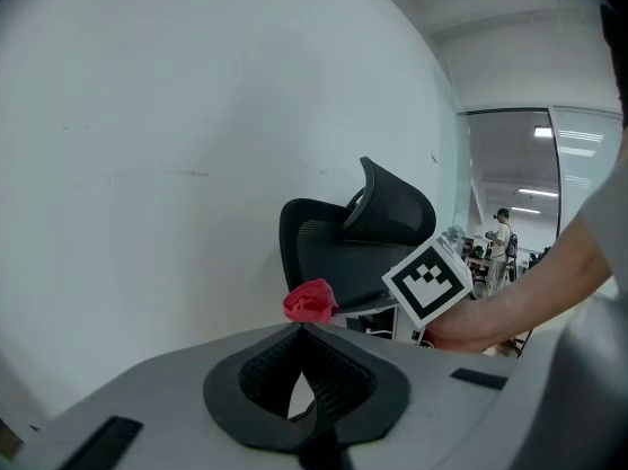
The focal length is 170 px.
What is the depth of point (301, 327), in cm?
9.8
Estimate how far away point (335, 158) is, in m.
0.41
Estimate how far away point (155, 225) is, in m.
0.23
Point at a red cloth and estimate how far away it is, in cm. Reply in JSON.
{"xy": [309, 303], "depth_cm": 22.9}
